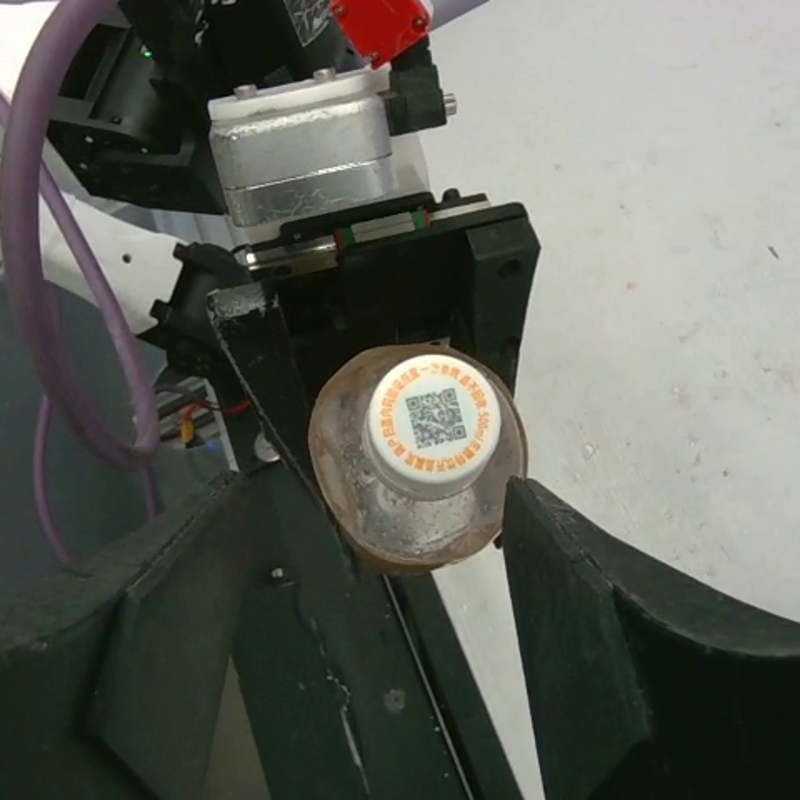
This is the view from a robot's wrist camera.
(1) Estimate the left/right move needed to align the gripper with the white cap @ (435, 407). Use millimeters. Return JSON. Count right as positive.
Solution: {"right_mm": 14}
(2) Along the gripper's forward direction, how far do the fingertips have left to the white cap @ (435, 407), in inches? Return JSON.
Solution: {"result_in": 0.8}
